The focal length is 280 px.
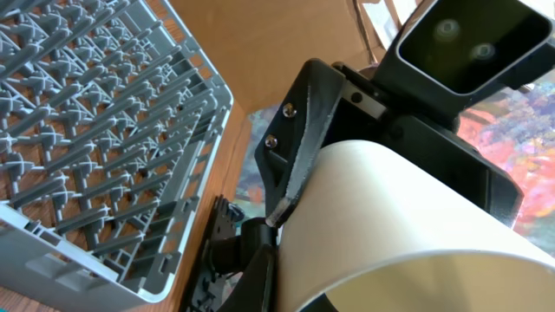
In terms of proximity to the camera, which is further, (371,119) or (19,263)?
(19,263)

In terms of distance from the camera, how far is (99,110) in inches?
17.09

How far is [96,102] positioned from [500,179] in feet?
1.600

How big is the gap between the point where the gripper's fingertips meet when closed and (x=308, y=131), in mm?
49

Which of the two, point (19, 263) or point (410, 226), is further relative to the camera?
point (19, 263)

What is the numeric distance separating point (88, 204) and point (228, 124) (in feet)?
1.582

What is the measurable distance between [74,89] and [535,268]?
0.487m

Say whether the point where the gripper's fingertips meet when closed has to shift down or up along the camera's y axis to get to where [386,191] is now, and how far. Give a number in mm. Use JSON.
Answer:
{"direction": "up", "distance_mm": 24}

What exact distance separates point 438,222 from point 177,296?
0.484 meters

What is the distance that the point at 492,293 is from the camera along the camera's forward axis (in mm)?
81

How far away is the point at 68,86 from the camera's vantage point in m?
0.386

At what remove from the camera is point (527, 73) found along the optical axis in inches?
4.74

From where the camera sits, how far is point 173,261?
35.9cm

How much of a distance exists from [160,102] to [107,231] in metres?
0.263

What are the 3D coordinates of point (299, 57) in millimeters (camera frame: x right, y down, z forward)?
(60, -287, 810)

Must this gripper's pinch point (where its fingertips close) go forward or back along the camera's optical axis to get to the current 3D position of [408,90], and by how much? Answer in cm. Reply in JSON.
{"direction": "forward", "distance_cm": 5.6}

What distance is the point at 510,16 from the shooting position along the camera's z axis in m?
0.110

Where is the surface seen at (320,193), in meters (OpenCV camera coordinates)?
(0.013, 0.011, 0.088)

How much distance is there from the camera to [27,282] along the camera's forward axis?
27.6 cm

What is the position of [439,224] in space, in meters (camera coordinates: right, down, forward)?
(0.035, 0.015, 0.061)

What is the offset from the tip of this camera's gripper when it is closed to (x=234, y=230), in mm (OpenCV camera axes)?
(-97, 128, 528)

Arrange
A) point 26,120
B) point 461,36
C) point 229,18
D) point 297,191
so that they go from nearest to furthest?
point 297,191 → point 461,36 → point 26,120 → point 229,18

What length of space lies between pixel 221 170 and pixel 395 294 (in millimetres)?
616

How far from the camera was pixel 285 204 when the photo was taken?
9.8 centimetres

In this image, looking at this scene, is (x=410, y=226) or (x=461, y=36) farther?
(x=461, y=36)

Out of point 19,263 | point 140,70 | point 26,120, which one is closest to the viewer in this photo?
point 19,263

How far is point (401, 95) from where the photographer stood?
0.512ft
